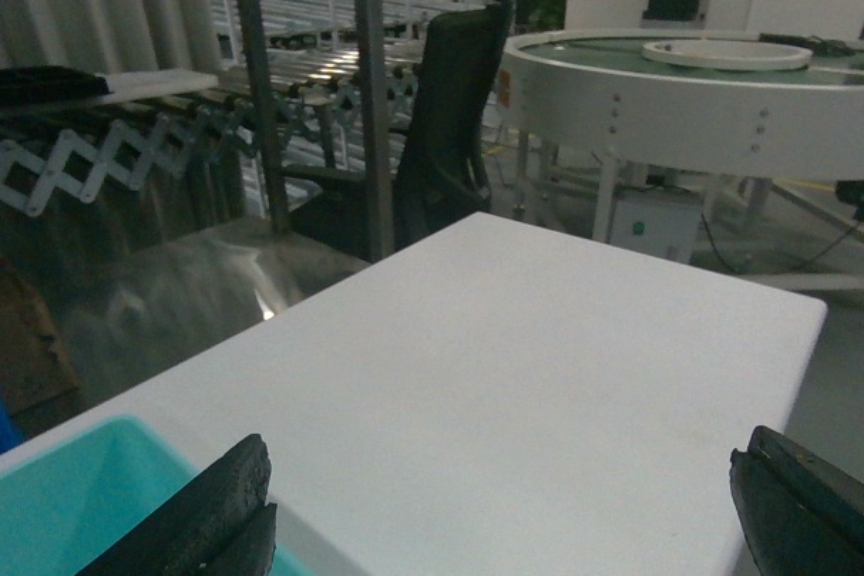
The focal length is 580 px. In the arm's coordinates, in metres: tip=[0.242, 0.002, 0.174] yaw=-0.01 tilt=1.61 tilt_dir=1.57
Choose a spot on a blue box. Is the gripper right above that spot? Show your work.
Blue box: at (74, 525)
Where the gripper would land: below the picture
Gap right in the picture ≈ -0.229 m
Gap up in the picture ≈ 0.154 m
Picture right, in the arm's axes = (cos(yaw), sin(yaw)) = (cos(-0.01), sin(-0.01)) = (1.000, -0.010)
Picture up, in the arm's axes = (-sin(yaw), cos(yaw)) = (0.010, 1.000)
Move = gap right * picture right + gap up * picture up = -0.229 * (1.000, -0.010) + 0.154 * (0.010, 1.000) = (-0.227, 0.156) m
Goal = tip + move = (0.242, 0.002) + (-0.227, 0.156) = (0.015, 0.158) m
Distance to move = sqrt((-0.227)^2 + 0.156^2) = 0.275 m
Lined up (within 0.02 m)? 0.275 >= 0.02, so no
